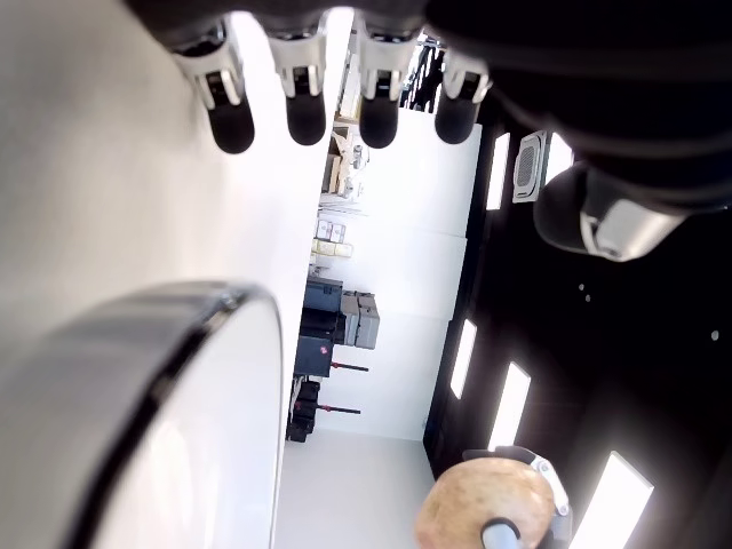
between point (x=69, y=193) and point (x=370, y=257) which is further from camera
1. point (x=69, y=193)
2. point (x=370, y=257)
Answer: 2
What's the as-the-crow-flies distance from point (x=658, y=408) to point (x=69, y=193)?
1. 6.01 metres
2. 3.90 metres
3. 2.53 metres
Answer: 3
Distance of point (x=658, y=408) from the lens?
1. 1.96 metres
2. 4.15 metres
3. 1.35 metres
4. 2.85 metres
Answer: 1
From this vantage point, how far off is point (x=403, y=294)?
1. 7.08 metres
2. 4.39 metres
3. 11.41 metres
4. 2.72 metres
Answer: 2
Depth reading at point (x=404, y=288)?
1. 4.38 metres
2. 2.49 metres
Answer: 1
